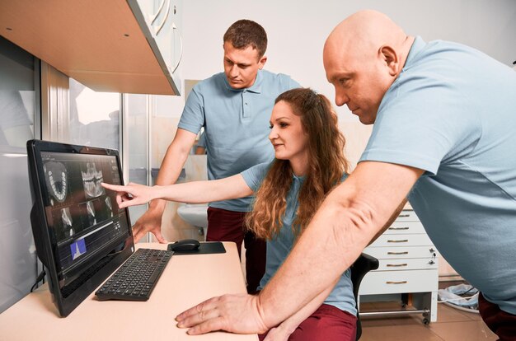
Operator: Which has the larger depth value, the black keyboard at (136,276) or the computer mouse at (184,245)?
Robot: the computer mouse
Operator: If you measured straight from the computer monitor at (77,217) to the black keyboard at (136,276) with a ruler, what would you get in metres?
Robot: 0.220 metres
